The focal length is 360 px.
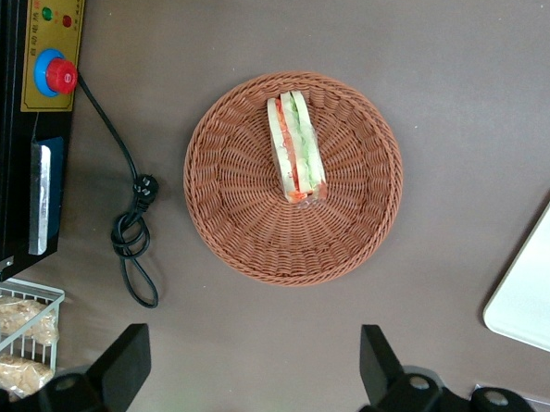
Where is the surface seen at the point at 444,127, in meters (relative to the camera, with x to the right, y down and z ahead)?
(0.239, -0.110, 0.498)

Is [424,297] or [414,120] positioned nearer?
[414,120]

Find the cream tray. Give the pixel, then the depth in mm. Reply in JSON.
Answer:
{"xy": [542, 293], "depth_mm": 544}

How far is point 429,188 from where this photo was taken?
522 millimetres

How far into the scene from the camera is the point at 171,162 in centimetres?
54.5

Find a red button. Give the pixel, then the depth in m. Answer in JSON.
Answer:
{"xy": [62, 76], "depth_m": 0.458}

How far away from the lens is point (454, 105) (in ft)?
1.607

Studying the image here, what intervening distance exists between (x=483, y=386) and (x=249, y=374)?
0.408 metres

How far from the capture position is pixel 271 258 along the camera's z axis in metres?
0.542

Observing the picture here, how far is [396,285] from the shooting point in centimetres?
56.6

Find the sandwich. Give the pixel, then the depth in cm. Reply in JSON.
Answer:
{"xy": [297, 147], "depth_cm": 42.6}

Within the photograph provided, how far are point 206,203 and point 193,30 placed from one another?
23.7 cm

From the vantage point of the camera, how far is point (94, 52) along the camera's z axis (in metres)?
0.513

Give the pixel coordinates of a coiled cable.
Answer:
[134, 239]

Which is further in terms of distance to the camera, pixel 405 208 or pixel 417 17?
pixel 405 208

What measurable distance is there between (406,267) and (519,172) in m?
0.212

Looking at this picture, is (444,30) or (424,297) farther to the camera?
(424,297)

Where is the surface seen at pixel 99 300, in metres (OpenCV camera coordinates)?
(-0.301, 0.163, 0.619)

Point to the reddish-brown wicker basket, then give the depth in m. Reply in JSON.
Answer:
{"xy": [236, 228], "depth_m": 0.547}

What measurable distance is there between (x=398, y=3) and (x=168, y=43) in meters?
0.312

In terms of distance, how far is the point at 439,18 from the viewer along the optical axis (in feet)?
1.527

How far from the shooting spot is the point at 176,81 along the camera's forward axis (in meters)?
0.514
